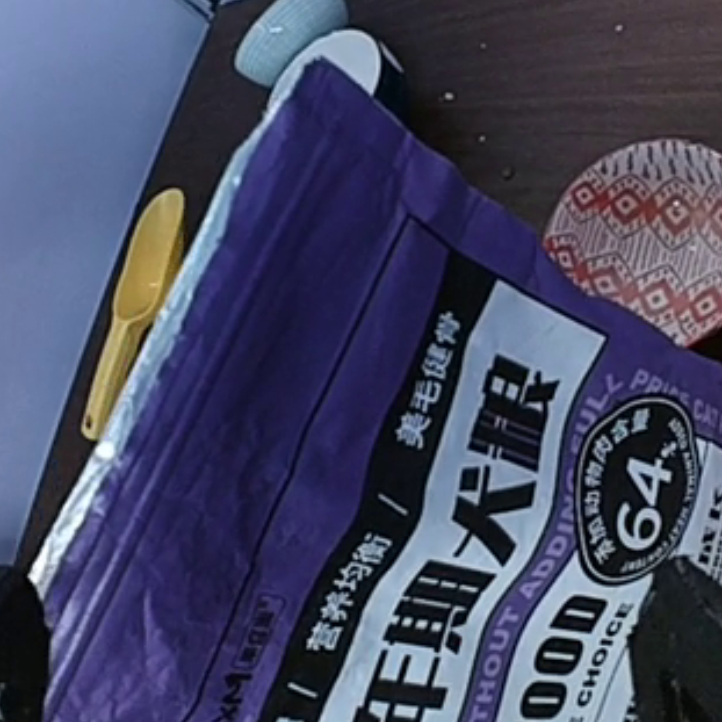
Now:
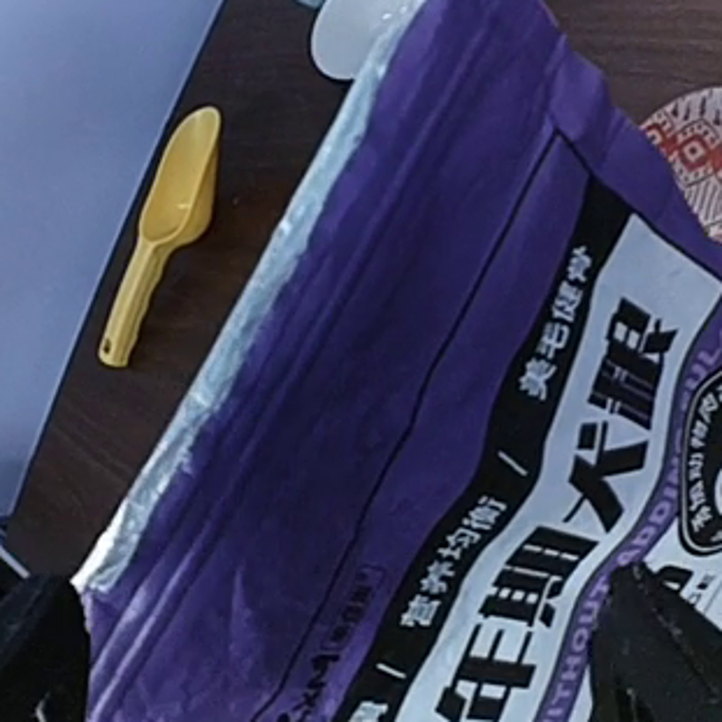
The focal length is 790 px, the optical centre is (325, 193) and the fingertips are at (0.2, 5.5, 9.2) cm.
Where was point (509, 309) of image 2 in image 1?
[378, 371]
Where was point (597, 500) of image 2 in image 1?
[486, 536]
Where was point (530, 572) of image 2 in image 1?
[430, 602]
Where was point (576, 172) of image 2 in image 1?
[434, 249]
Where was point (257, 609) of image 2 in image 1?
[167, 629]
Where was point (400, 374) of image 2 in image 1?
[276, 431]
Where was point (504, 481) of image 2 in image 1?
[387, 520]
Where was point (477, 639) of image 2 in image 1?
[384, 663]
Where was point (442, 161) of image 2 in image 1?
[299, 251]
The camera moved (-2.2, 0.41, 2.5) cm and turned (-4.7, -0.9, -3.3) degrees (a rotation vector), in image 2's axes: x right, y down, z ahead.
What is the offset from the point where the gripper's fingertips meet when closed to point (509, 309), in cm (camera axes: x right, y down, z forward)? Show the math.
Match in image 1: (378, 371)
Lens distortion: small
Without the rotation = (378, 371) rotated by (4.7, 0.9, 3.3) degrees = (381, 307)
Parallax in x = 381 - 509 = -128 px
Pixels from centre = 381 - 325 = 56 px
Depth = (focal length * move right - pixels from centre * move ahead) / parallax = (790 * (-2.2) - 56 * 2.5) / (-128) = (-1738 - 140) / (-128) = -1878 / (-128) = 14.7 cm
Right of the camera = (x - centre x) * depth / focal length = (509 - 325) * 14.7 / 790 = 3.4 cm
Down from the camera = (y - centre y) * depth / focal length = (309 - 193) * 14.7 / 790 = 2.2 cm
From the fingertips = (right, down, depth) - fingertips = (3.4, 2.2, 14.7) - (0.2, 5.5, 9.2) = (3.2, -3.3, 5.5) cm
Between the fingers? no
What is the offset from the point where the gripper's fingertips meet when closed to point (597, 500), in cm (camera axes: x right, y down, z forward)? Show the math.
Match in image 1: (486, 536)
Lens distortion: too large to triangulate
Depth by eye: about 16.0 cm
Right of the camera: about 6.1 cm
Down from the camera: about 6.8 cm
From the fingertips = (right, down, depth) - fingertips = (6.1, 6.8, 16.0) - (0.2, 5.5, 9.2) = (5.9, 1.3, 6.8) cm
Between the fingers? no
